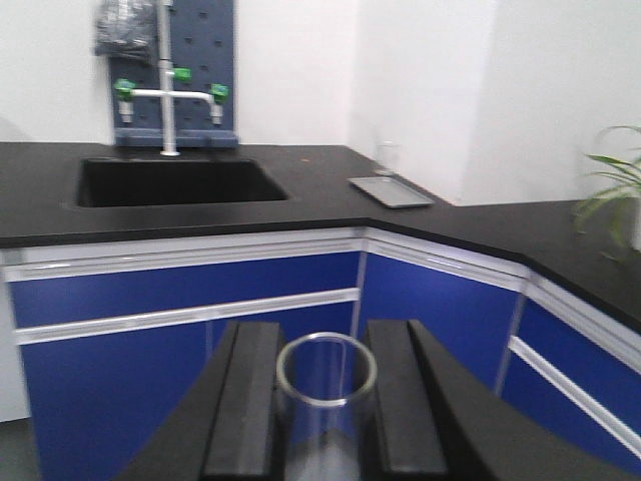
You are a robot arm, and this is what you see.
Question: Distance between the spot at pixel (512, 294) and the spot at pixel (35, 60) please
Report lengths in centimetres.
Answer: Roughly 146 centimeters.

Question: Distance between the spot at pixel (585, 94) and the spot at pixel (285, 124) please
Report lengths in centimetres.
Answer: Roughly 97 centimeters.

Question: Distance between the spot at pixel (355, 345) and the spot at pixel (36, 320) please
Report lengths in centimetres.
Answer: Roughly 110 centimeters.

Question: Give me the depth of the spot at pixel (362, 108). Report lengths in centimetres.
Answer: The camera is 180 centimeters from the spot at pixel (362, 108).

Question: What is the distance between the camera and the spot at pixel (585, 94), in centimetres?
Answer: Looks like 136 centimeters.

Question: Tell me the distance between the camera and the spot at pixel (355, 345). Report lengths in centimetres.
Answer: About 10 centimeters from the camera.

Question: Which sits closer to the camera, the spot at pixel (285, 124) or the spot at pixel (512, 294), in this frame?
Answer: The spot at pixel (512, 294).

